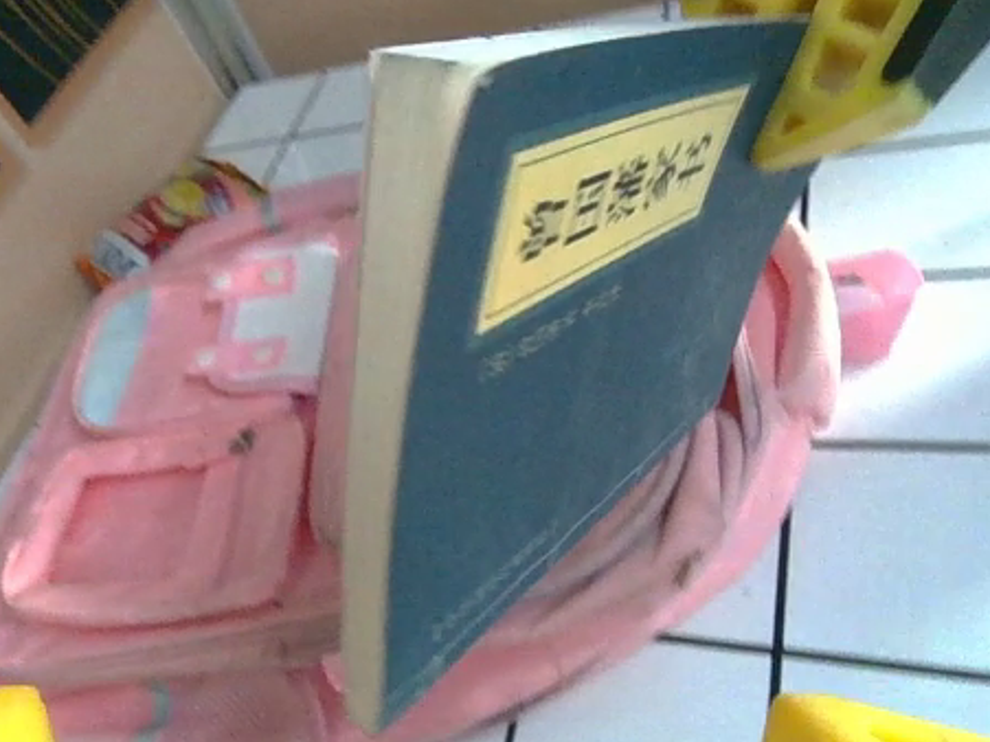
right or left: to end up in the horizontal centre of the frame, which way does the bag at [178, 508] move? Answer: Right
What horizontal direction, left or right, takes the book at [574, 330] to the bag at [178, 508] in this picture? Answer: Left
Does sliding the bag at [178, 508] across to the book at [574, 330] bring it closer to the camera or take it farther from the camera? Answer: Closer
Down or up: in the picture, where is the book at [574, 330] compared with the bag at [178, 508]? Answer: Up
